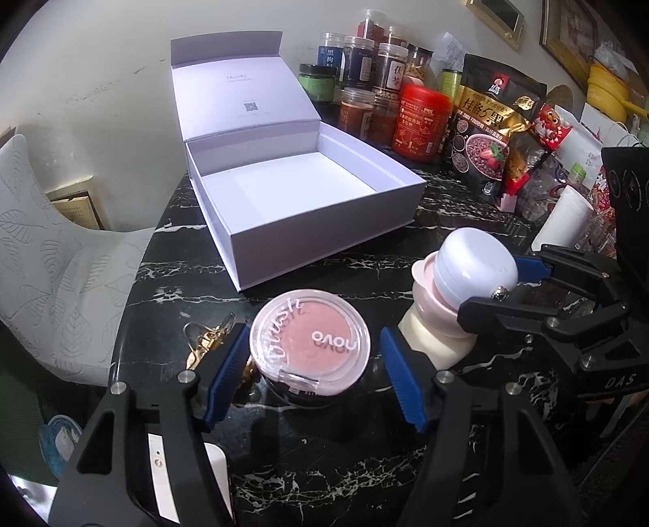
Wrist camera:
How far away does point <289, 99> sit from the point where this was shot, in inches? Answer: 14.2in
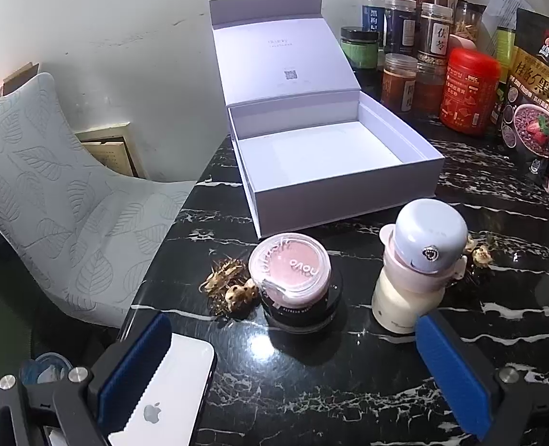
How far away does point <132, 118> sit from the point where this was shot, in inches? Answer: 32.0in
